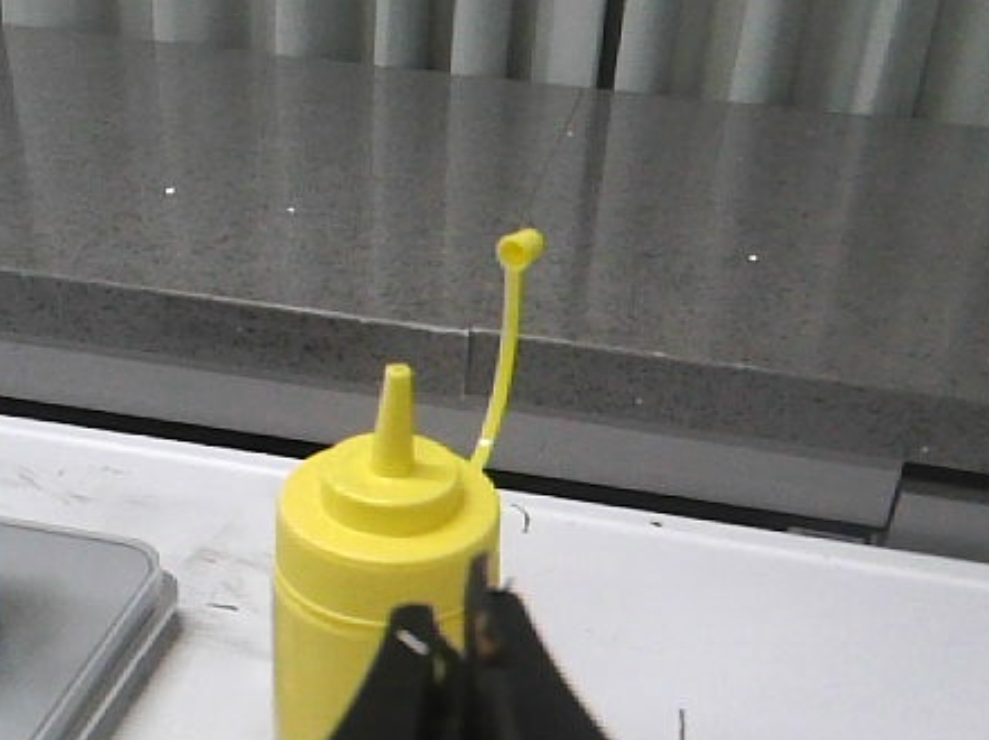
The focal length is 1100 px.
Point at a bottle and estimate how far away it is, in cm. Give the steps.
Pixel: (389, 519)
Endpoints: (281, 495), (499, 525)
Apparent size = √((499 - 281)² + (525 - 495)²) = 220 px
Physical size ≈ 5.9 cm
Distance from the camera = focal length · physical size / apparent size = 1100 · 5.9 / 220 = 29.5 cm
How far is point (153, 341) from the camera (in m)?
0.60
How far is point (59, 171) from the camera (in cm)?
75.5
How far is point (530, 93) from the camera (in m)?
1.05
